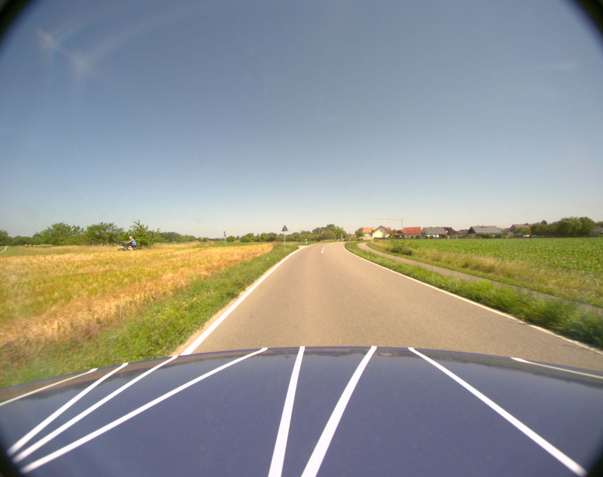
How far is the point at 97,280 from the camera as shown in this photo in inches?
341

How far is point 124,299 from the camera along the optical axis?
17.2ft

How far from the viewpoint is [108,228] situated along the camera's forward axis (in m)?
38.8

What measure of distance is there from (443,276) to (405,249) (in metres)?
9.76

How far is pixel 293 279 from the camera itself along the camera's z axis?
8344 mm

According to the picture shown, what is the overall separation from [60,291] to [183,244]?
2327cm

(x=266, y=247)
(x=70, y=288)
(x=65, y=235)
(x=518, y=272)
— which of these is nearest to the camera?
(x=70, y=288)

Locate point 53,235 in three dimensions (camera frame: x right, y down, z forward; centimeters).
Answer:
(-8450, -175, 7171)

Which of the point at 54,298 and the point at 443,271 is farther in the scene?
the point at 443,271

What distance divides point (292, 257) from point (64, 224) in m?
100

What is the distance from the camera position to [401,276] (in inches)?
362

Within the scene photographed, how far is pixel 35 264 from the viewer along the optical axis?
11.8 meters

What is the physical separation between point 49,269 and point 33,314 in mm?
9223

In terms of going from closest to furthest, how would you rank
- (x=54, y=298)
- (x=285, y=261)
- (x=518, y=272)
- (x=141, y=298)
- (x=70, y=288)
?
(x=141, y=298), (x=54, y=298), (x=70, y=288), (x=518, y=272), (x=285, y=261)

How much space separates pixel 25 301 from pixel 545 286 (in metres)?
17.0

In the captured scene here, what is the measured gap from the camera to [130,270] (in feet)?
34.6

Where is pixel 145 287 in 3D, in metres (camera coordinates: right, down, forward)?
(-4.74, 1.39, 6.37)

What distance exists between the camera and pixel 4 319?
4.69 m

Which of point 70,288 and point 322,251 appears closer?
point 70,288

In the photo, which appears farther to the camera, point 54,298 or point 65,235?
point 65,235

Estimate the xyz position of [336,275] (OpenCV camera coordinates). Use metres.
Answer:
(1.45, 1.51, 9.20)

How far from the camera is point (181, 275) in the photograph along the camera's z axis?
787 centimetres

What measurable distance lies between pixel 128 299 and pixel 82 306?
81cm
